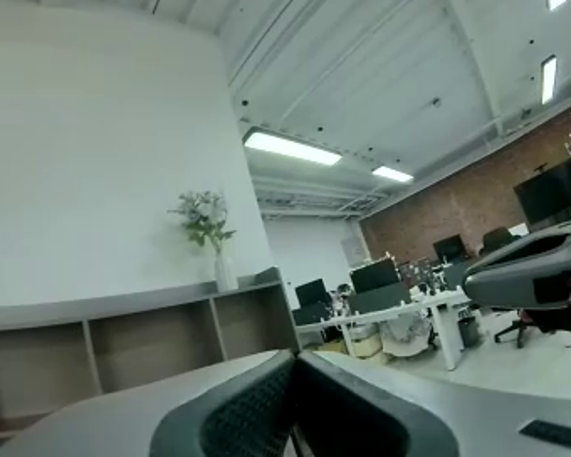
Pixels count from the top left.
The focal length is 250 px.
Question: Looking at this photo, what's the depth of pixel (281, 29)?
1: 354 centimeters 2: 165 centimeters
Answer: 2

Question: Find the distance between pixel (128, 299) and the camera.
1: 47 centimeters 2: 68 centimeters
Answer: 2

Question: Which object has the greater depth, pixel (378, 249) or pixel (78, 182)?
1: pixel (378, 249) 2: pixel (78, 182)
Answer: 1

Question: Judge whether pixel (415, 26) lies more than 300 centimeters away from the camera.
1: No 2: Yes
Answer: 1

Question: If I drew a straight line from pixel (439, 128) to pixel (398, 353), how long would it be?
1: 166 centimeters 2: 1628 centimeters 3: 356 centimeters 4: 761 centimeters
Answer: 3

